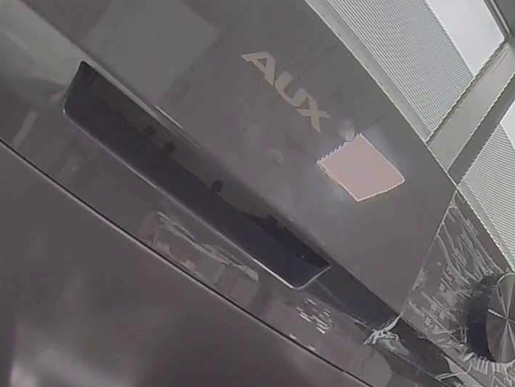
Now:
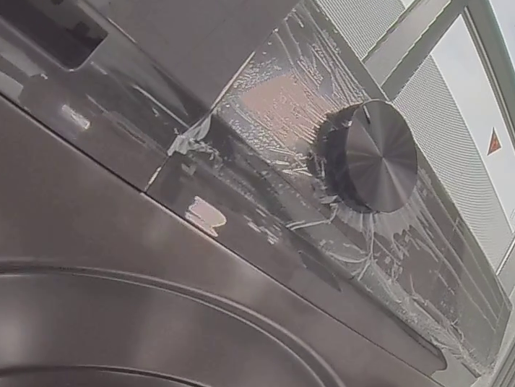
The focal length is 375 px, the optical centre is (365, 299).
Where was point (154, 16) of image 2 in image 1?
[359, 244]
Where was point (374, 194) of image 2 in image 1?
[498, 345]
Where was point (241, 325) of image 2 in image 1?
out of view
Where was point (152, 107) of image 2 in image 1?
[354, 311]
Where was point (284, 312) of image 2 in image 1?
out of view
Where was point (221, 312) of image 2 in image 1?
out of view
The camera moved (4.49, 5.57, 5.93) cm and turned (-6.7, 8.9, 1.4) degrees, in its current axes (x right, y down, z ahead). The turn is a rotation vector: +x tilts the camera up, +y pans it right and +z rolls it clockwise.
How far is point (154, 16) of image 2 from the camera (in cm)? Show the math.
Same point in image 1: (359, 244)
Lens distortion: too large to triangulate
Estimated depth ≈ 10.2 cm
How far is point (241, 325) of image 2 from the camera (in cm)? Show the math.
Same point in image 1: out of view, so can't triangulate
Estimated depth ≈ 18.6 cm
